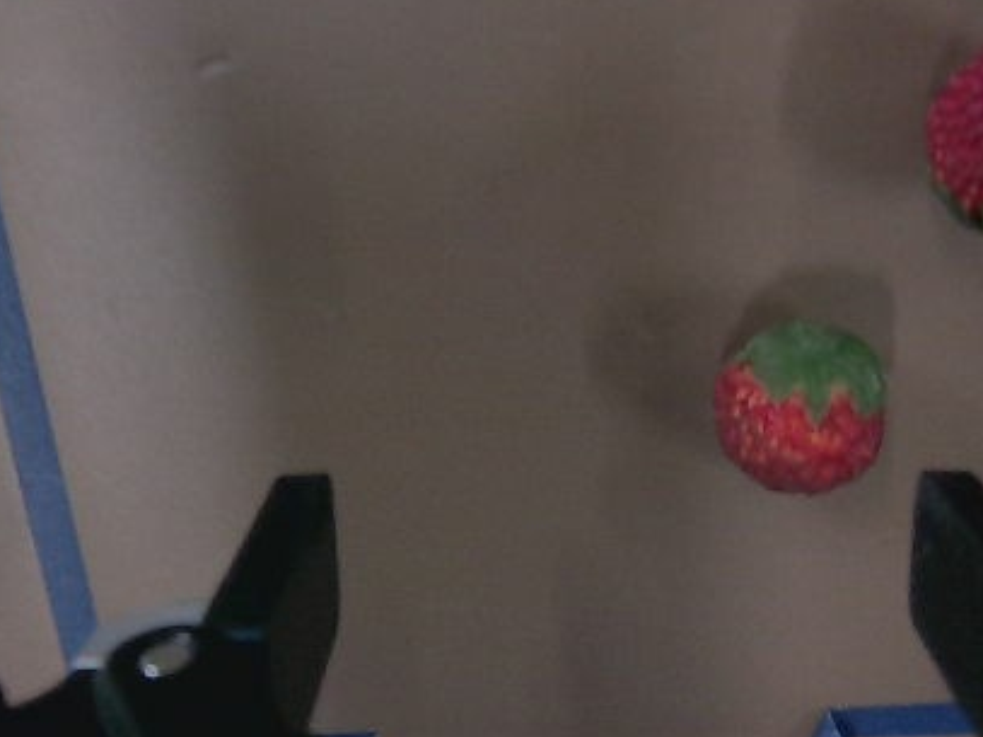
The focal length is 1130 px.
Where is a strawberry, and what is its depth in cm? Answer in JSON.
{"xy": [803, 392], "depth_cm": 20.1}
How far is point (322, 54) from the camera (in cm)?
20.6
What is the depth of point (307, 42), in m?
0.205
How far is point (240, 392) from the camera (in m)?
0.230
